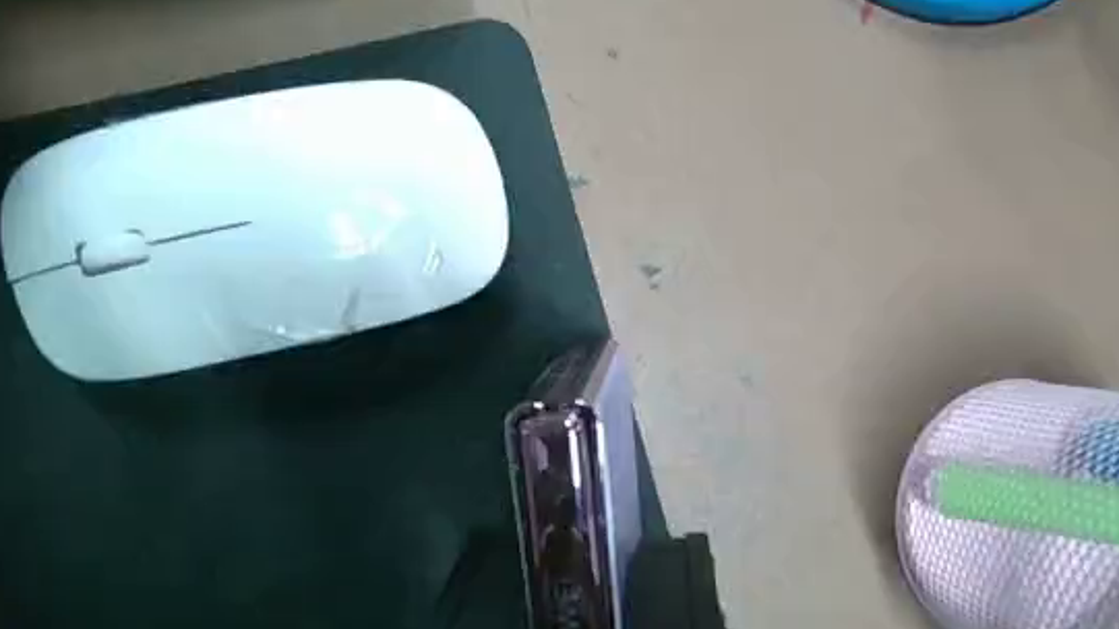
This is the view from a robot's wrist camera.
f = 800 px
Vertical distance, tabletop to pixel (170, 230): 26 mm
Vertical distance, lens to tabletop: 218 mm
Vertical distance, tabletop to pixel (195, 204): 27 mm
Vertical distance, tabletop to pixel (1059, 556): 64 mm
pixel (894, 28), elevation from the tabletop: 0 mm
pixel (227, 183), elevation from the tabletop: 27 mm
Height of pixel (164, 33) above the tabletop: 0 mm
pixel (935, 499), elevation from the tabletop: 17 mm
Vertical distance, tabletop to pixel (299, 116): 26 mm
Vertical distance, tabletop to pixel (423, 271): 24 mm
